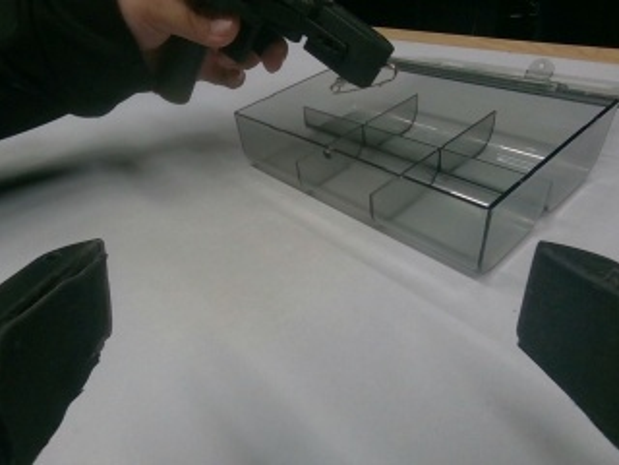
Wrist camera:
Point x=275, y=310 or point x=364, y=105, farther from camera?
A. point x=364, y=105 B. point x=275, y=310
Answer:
A
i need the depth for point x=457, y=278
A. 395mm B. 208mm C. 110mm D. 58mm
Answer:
B
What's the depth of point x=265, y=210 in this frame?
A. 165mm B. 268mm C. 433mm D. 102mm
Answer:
B
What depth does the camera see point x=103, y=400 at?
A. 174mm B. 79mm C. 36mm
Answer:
A
